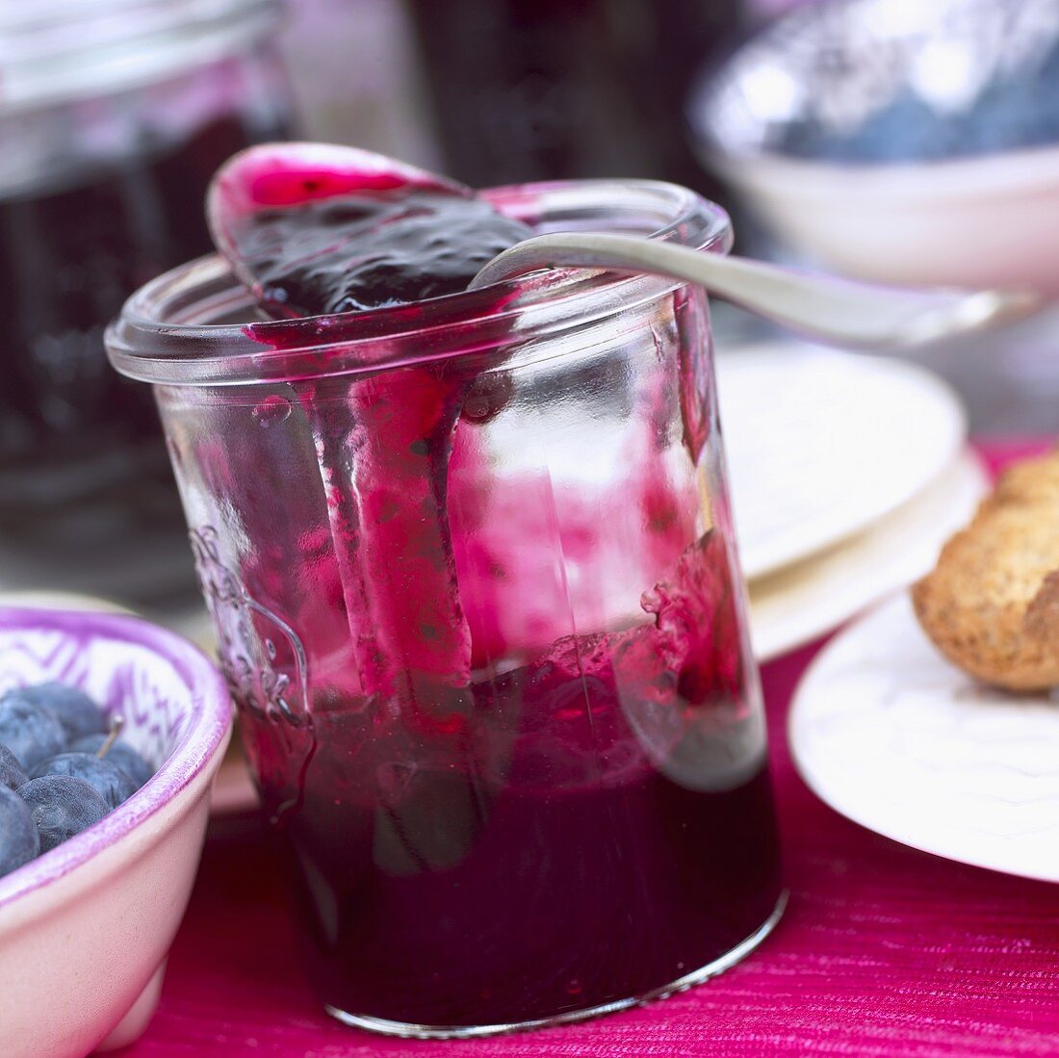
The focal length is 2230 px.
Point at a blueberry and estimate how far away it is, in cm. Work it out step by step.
Pixel: (91, 774)
Endpoints: (41, 761), (137, 789)
Apparent size = sqrt((137 - 41)^2 + (789 - 761)^2) = 100 px
Actual size: about 1.5 cm
Depth = focal length * actual size / apparent size = 2230 * 1.5 / 100 = 33.5 cm
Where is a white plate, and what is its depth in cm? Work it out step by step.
Pixel: (825, 444)
Endpoints: (732, 484), (952, 393)
Apparent size = sqrt((952 - 732)^2 + (484 - 393)^2) = 238 px
Actual size: about 5.2 cm
Depth = focal length * actual size / apparent size = 2230 * 5.2 / 238 = 48.7 cm
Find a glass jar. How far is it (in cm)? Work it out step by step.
Pixel: (483, 626)
Endpoints: (406, 308), (572, 1014)
Apparent size = sqrt((572 - 406)^2 + (1014 - 308)^2) = 725 px
Actual size: about 10.5 cm
Depth = focal length * actual size / apparent size = 2230 * 10.5 / 725 = 32.3 cm
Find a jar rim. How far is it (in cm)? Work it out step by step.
Pixel: (406, 328)
Endpoints: (115, 362), (729, 226)
Apparent size = sqrt((729 - 115)^2 + (362 - 226)^2) = 629 px
Actual size: about 8.9 cm
Depth = focal length * actual size / apparent size = 2230 * 8.9 / 629 = 31.6 cm
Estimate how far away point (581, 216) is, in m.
0.374
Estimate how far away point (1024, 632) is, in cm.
35.0
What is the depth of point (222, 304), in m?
0.367
